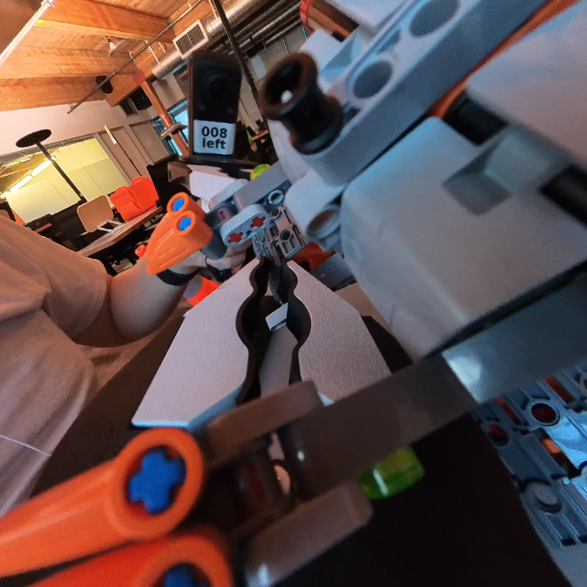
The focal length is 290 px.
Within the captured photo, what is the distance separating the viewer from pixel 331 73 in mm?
55

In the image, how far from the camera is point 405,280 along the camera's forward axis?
0.139 ft

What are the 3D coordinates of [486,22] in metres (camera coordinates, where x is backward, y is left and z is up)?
(-0.033, -0.022, 0.031)

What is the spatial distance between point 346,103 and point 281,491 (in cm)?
7.0

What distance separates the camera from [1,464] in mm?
207

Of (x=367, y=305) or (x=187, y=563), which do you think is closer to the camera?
(x=187, y=563)

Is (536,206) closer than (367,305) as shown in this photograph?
Yes

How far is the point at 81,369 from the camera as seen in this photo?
283 mm

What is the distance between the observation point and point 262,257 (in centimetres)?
13.4

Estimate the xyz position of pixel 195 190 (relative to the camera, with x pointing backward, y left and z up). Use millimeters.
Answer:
(-190, 68, 70)

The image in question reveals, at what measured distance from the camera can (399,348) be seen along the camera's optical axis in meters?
0.085

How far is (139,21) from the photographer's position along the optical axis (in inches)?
178.04

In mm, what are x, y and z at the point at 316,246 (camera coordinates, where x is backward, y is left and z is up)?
(-140, -11, 23)

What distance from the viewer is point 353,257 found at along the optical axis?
0.066 meters

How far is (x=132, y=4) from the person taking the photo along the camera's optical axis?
14.028 ft

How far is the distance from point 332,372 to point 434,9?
0.070 metres

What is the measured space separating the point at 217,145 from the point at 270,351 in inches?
8.27

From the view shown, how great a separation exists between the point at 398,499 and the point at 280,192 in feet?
0.372

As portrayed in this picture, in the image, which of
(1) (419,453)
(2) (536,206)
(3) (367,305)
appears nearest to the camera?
(2) (536,206)

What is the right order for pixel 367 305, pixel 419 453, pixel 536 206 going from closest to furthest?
pixel 536 206
pixel 419 453
pixel 367 305

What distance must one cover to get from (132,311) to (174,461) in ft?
1.175

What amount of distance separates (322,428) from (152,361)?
0.172 ft
